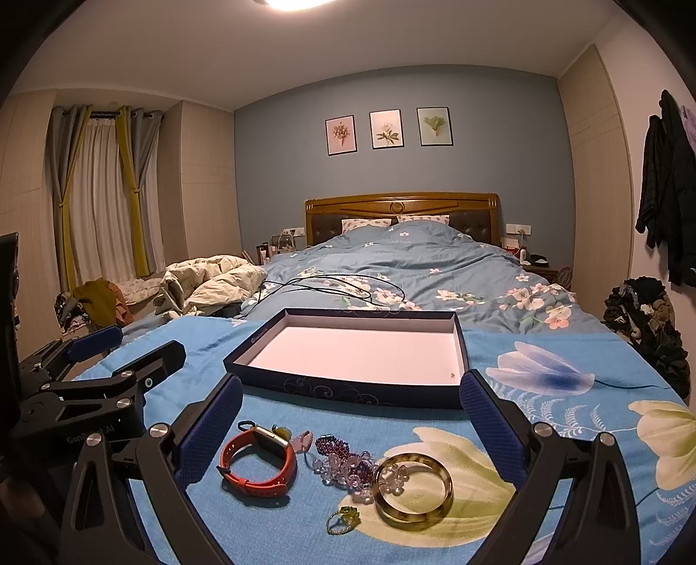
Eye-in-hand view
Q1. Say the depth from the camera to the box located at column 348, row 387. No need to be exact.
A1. 11 inches

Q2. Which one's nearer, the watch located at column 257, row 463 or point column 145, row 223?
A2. The watch located at column 257, row 463

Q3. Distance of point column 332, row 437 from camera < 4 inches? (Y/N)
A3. N

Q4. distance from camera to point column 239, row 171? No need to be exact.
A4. 107 inches

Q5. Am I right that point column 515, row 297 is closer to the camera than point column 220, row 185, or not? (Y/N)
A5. Y

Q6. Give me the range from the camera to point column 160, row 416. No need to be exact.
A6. 9 inches

